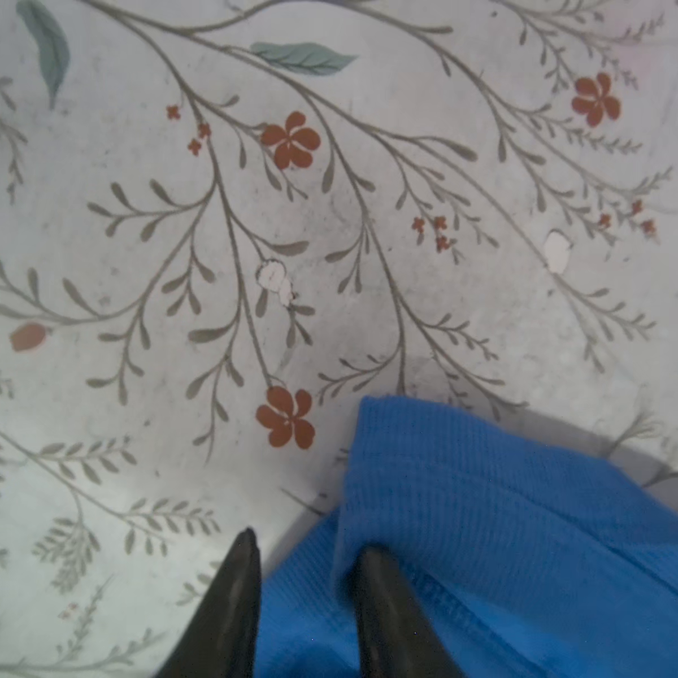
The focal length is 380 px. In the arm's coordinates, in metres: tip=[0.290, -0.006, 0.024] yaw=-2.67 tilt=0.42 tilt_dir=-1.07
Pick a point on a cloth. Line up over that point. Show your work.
Cloth: pixel (469, 512)
Going straight down, the gripper lands at: (311, 509)
Offset right in the image ≈ 0.040 m
Offset up in the image ≈ 0.010 m
Image right, in the arm's axes = (cos(yaw), sin(yaw)) = (cos(-2.67), sin(-2.67)) = (-0.891, -0.454)
Image up, in the arm's axes = (-sin(yaw), cos(yaw)) = (0.454, -0.891)
Move = offset right × image right + offset up × image up = 0.040 × (-0.891, -0.454) + 0.010 × (0.454, -0.891) = (-0.031, -0.027) m
New position = tip + move = (0.290, -0.006) + (-0.031, -0.027) = (0.259, -0.033) m
Distance to move = √((-0.031)² + (-0.027)²) = 0.041 m
Lined up to begin with (within 0.02 m)? 0.041 ≥ 0.02, so no
